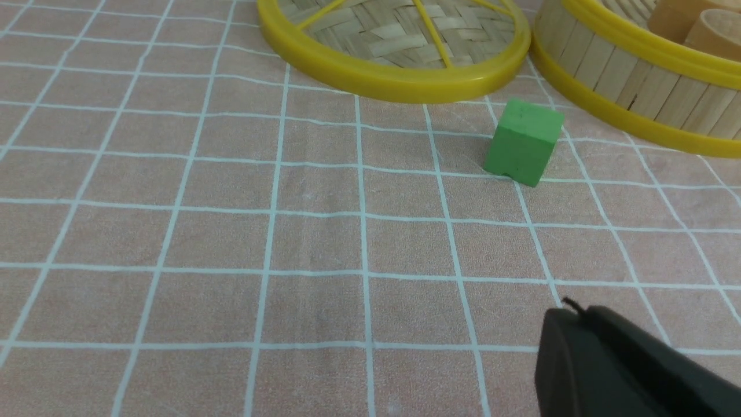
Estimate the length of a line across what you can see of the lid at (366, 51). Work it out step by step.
Actual span ≈ 19.2 cm
Edges: (275, 51), (527, 51)
Apparent span = 527 − 275 = 252 px
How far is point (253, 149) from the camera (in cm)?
31.0
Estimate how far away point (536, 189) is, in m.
0.320
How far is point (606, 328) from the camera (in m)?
0.104
